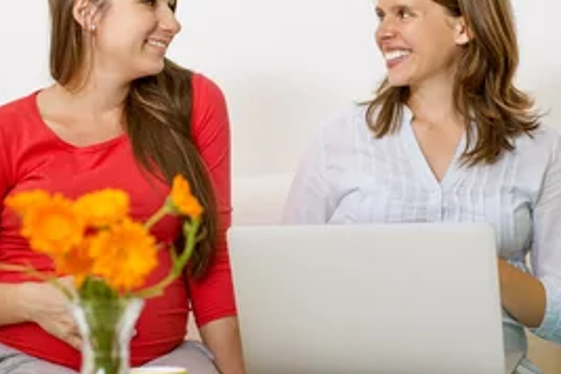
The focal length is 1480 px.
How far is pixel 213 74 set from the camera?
11.0 ft

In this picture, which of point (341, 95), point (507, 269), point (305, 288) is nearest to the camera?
point (305, 288)

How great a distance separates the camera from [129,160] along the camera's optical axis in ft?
8.48

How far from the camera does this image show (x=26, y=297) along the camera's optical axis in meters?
2.42

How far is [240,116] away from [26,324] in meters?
0.97

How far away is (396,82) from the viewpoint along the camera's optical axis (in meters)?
2.64

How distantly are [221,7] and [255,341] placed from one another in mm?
1431

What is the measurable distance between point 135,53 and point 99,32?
0.08m

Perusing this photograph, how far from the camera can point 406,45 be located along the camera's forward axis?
8.57ft

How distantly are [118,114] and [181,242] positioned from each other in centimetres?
26

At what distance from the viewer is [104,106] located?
266 cm

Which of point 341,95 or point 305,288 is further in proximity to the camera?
point 341,95

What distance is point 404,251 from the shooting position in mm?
1962

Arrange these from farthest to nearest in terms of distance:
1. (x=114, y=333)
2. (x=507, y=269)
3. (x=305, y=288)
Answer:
(x=507, y=269), (x=305, y=288), (x=114, y=333)

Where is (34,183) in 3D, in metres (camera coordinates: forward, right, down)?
(2.59, -0.43, -0.01)

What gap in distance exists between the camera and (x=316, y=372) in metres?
2.08

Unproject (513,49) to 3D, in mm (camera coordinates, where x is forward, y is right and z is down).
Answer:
(2630, 418, -246)

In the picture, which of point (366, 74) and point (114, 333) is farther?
point (366, 74)

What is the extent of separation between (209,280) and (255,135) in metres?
0.78

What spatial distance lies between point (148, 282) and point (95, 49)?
17.2 inches

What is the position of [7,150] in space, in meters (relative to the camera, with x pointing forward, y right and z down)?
(2.59, -0.47, -0.06)

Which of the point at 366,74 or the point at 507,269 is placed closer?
the point at 507,269

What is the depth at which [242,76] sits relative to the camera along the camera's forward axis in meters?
3.33
